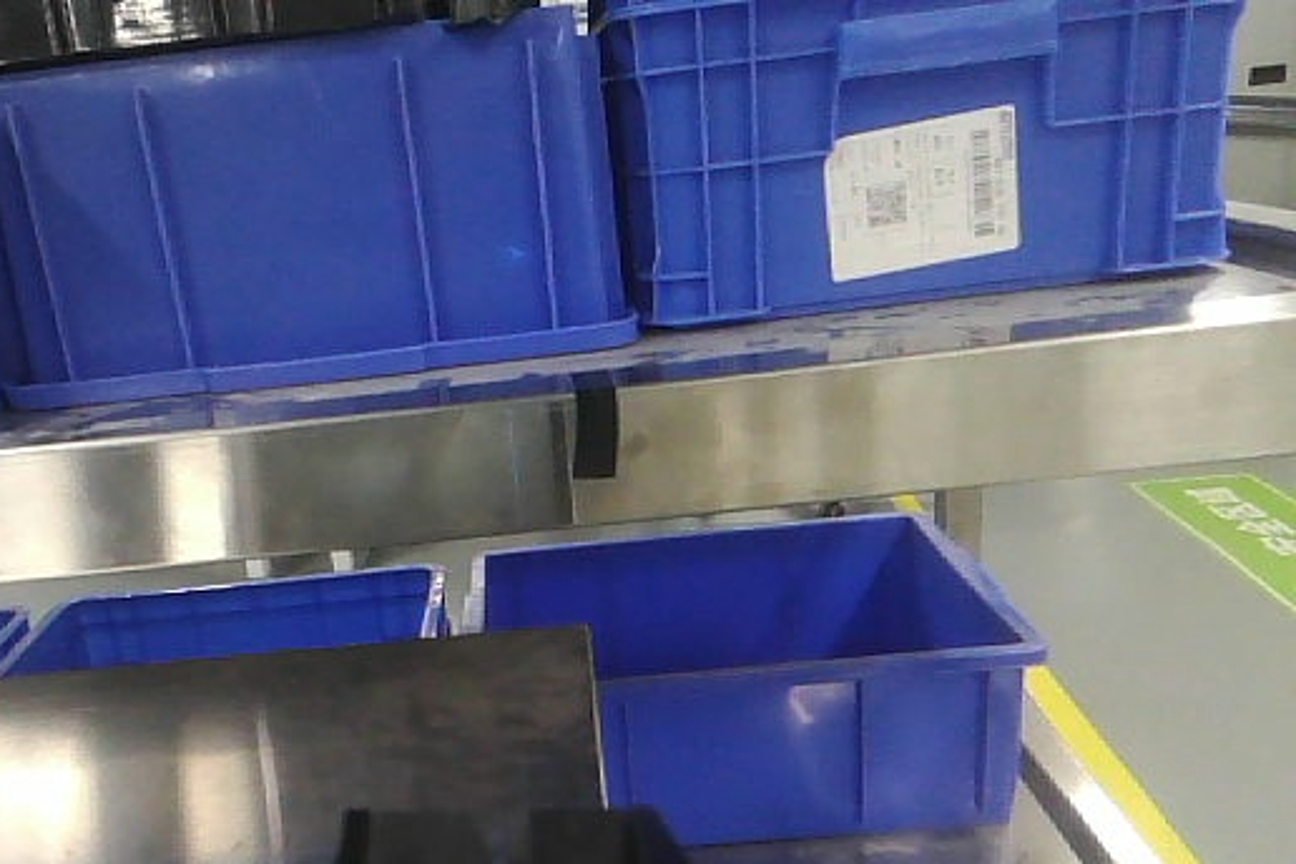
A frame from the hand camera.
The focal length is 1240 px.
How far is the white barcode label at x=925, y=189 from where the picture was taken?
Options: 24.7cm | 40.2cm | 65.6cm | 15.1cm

65.6cm

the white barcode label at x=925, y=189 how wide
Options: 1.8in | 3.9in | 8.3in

3.9in

